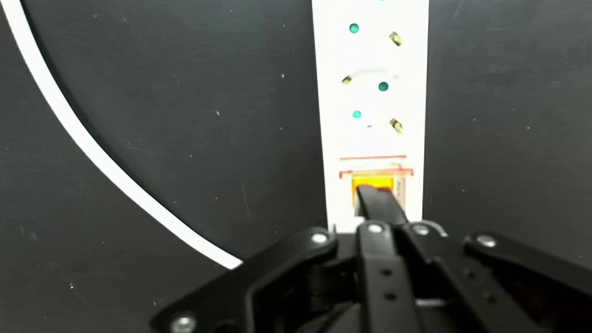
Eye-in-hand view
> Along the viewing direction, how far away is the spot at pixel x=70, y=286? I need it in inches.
Roughly 12.2 in.
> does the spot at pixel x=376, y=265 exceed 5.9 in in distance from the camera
No.
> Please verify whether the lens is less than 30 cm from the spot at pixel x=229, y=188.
Yes.
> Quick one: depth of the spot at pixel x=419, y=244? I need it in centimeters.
I'd estimate 11.8 cm.
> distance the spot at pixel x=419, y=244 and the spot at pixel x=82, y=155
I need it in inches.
It comes to 9.0 in.
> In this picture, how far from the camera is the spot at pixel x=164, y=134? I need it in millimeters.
251 mm, roughly.
